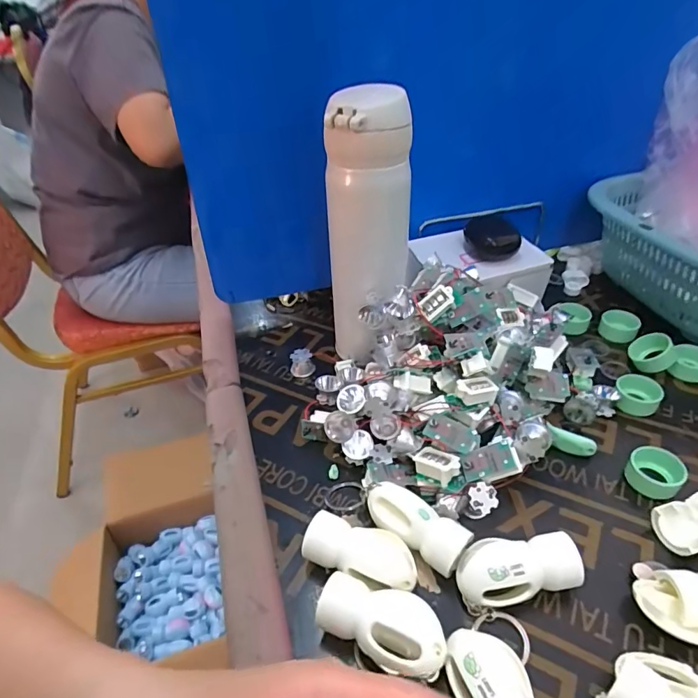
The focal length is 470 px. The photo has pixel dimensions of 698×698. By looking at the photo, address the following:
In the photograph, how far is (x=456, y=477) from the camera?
30.7cm

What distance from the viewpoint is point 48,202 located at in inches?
34.81

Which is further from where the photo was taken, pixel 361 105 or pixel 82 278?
pixel 82 278

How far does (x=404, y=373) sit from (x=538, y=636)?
0.177 m

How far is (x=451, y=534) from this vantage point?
10.88 inches

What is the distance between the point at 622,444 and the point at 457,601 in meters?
0.183

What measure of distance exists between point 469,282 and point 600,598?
0.804 ft

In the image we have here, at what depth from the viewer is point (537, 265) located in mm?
449

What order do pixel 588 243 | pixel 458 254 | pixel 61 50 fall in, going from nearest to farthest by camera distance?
pixel 458 254, pixel 588 243, pixel 61 50

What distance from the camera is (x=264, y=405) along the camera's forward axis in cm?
40.4

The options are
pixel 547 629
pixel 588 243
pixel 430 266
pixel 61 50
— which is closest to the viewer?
pixel 547 629

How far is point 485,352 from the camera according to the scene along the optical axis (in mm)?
358

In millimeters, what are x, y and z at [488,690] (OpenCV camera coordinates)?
(64, 156, 214)

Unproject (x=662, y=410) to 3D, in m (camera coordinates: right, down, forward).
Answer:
(0.250, 0.049, 0.380)

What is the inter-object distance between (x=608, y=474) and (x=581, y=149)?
0.401 metres

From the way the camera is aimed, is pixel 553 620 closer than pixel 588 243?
Yes

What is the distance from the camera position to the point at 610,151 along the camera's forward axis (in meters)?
0.571

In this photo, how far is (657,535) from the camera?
0.291 meters

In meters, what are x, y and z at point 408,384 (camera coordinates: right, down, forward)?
(0.043, 0.026, 0.344)

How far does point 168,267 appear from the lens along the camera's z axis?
0.955m

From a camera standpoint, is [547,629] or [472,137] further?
[472,137]

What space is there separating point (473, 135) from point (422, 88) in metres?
0.128

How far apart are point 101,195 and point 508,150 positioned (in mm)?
736
